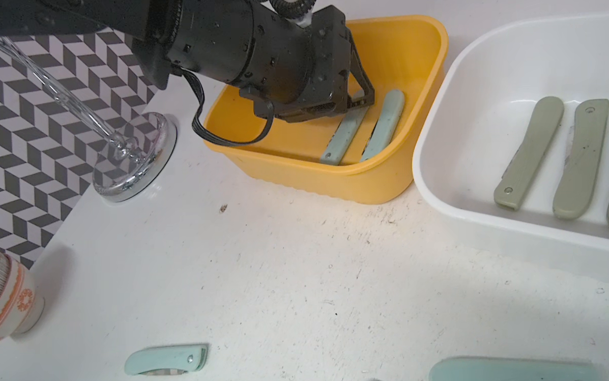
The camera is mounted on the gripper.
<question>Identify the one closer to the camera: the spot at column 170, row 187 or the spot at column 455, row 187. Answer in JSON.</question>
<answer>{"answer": "spot at column 455, row 187"}</answer>
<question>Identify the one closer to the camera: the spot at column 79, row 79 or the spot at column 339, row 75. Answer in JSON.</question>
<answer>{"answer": "spot at column 339, row 75"}</answer>
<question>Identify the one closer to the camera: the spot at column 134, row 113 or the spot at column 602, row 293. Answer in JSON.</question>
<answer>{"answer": "spot at column 602, row 293"}</answer>
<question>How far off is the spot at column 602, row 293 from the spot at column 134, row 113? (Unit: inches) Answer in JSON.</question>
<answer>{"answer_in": 28.8}</answer>
